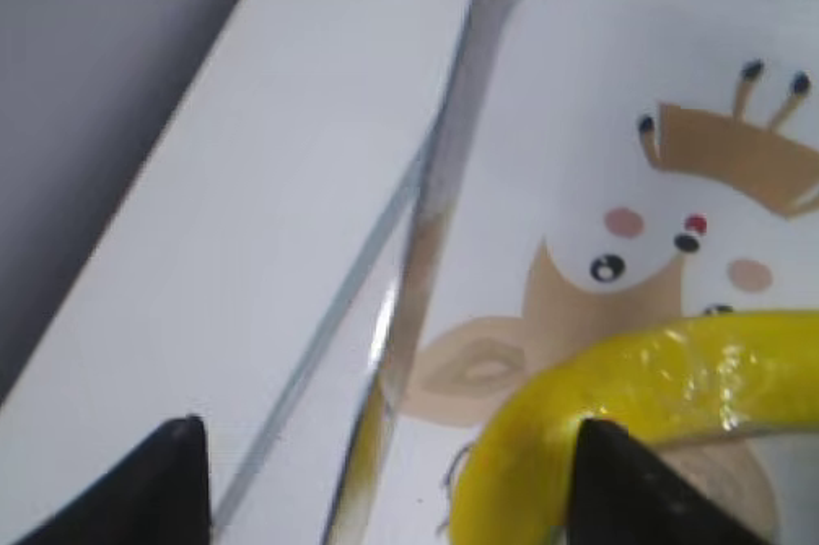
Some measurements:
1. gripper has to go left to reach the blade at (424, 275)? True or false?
False
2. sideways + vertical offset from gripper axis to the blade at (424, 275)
The gripper should go 0.016m right and 0.034m down.
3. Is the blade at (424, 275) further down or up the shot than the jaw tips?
The blade at (424, 275) is further up in the shot.
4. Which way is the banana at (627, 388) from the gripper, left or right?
Right, I think.
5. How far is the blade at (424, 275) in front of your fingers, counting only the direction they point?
Roughly 0.175m.
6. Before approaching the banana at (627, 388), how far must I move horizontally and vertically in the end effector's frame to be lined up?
It's 0.072m right and 0.042m down.
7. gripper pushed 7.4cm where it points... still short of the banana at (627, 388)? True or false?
True
